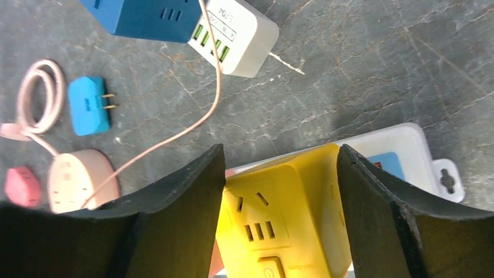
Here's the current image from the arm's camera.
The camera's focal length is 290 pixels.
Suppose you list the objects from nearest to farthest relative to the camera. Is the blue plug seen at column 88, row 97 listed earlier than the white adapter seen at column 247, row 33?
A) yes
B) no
B
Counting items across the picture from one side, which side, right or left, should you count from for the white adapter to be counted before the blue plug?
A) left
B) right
B
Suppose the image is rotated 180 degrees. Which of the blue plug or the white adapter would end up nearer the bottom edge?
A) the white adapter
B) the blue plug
A
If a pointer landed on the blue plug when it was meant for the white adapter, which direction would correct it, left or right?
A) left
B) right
B
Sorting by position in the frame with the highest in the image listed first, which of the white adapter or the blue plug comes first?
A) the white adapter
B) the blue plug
A
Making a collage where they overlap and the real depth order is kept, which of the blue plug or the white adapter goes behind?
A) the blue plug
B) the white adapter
A
